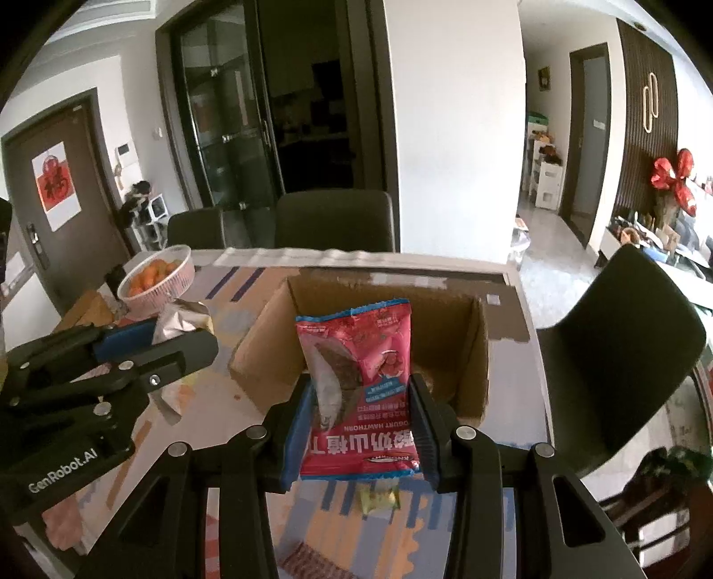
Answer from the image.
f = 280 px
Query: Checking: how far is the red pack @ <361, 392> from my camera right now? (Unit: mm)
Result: 107
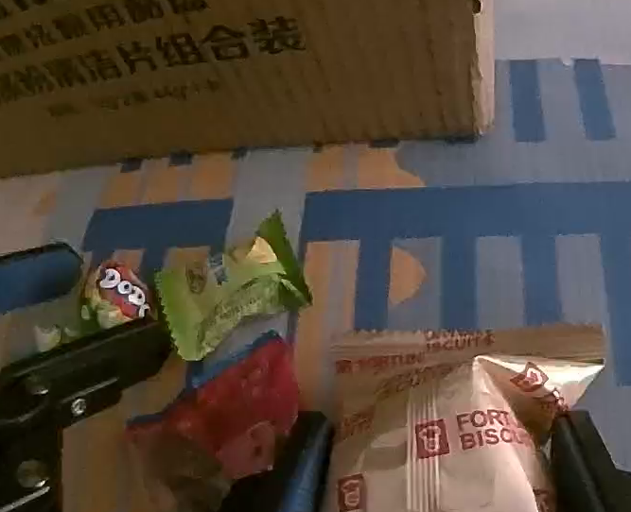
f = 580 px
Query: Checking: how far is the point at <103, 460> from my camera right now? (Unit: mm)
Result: 162
